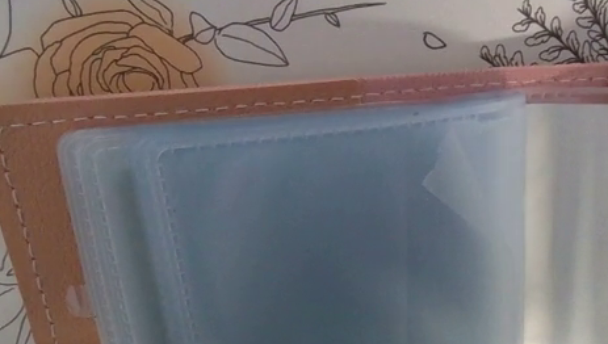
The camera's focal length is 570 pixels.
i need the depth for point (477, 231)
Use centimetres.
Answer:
9.1 cm
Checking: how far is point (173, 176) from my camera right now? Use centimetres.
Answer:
8.6 cm
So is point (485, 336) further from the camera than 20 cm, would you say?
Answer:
No
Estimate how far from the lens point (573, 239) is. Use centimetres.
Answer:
9.7 cm
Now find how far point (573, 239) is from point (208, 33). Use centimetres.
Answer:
7.2 cm
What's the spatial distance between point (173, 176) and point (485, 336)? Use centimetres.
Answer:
5.9 cm
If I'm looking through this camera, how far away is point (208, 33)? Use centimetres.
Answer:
9.6 cm
